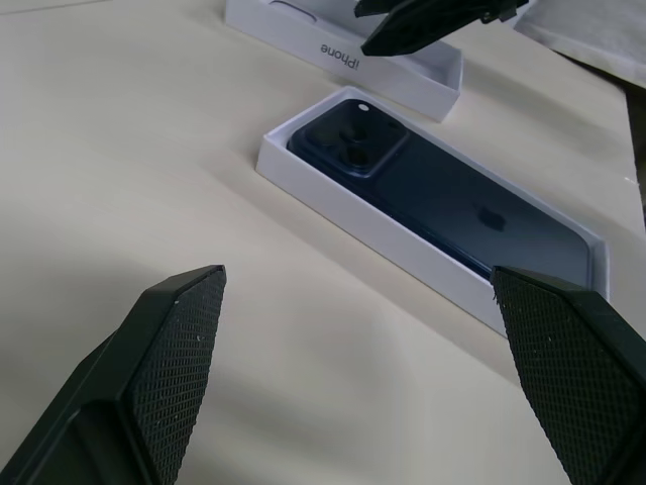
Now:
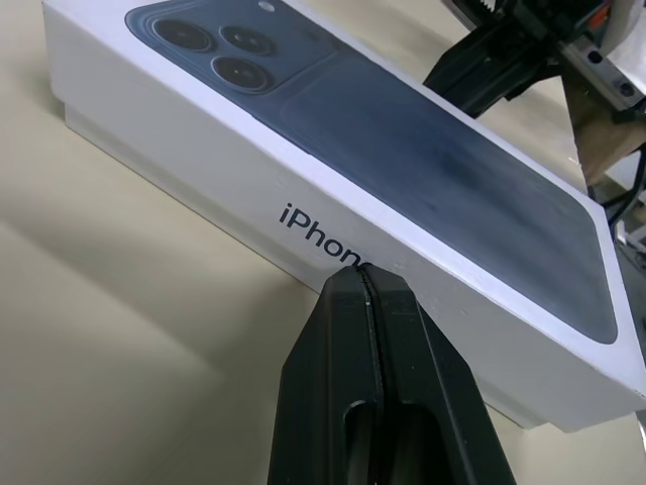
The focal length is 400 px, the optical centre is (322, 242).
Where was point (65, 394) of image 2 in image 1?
[285, 313]
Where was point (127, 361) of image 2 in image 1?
[312, 300]
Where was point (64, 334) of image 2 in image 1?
[279, 284]
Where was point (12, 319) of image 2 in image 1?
[254, 274]
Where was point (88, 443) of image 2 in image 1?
[300, 337]
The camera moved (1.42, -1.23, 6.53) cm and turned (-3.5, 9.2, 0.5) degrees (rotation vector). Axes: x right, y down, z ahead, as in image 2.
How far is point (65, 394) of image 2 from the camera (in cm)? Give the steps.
Same point in image 1: (285, 313)
Lens distortion: small
Without the rotation = (285, 313) rotated by (3.5, -9.2, -0.5) degrees = (220, 290)
Disparity in x = 220 - 65 = 155 px
Pixels from centre = 220 - 322 = -102 px
Depth = (focal length · move right - pixels from centre · move ahead) / disparity = (400 · 1.42 - (-102) · 6.53) / 155 = (568 - (-666.06)) / 155 = 1234.06 / 155 = 8.0 cm
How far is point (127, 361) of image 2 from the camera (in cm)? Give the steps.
Same point in image 1: (312, 300)
Lens distortion: small
Without the rotation = (312, 300) rotated by (3.5, -9.2, -0.5) degrees = (248, 276)
Disparity in x = 248 - 127 = 121 px
Pixels from centre = 248 - 322 = -74 px
Depth = (focal length · move right - pixels from centre · move ahead) / disparity = (400 · 1.42 - (-74) · 6.53) / 121 = (568 - (-483.22)) / 121 = 1051.22 / 121 = 8.7 cm
